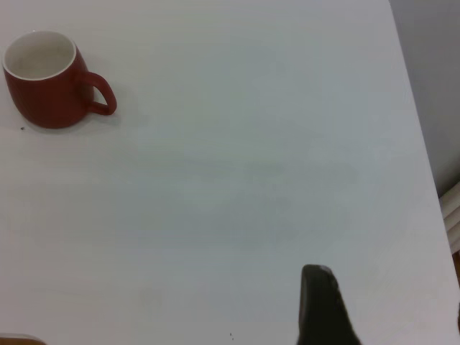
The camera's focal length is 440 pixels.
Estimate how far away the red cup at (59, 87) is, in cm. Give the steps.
True size ≈ 11.1 cm
Endpoints: (43, 31), (71, 125)
Size in the image = √((71 − 43)² + (125 − 31)²) = 98 px
Distance = focal length × true size ÷ size in the image = 440 × 11.1 ÷ 98 = 49.8 cm
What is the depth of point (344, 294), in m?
0.47
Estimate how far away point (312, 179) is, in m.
0.54
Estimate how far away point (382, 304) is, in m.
0.46
